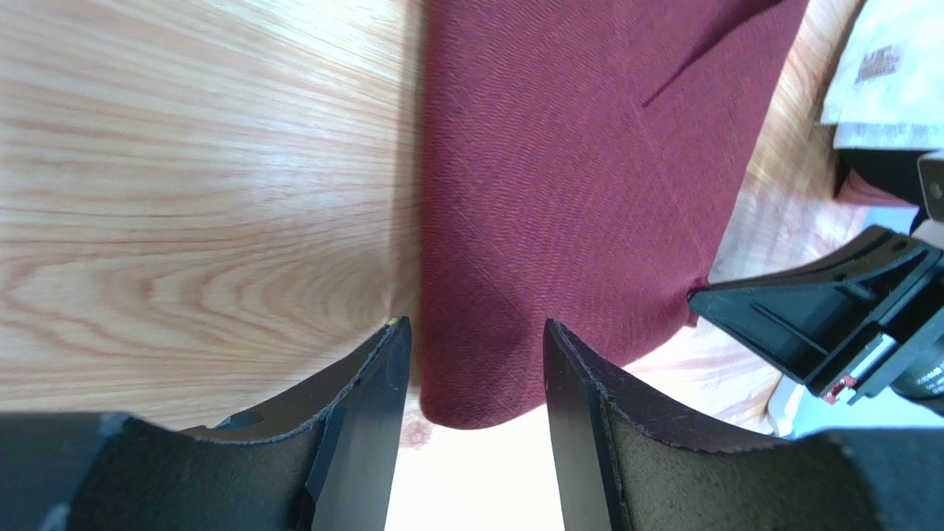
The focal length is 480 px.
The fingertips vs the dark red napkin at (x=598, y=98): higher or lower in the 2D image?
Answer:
lower
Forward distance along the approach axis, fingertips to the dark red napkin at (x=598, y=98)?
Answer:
approximately 93 millimetres
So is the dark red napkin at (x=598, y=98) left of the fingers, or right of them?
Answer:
right
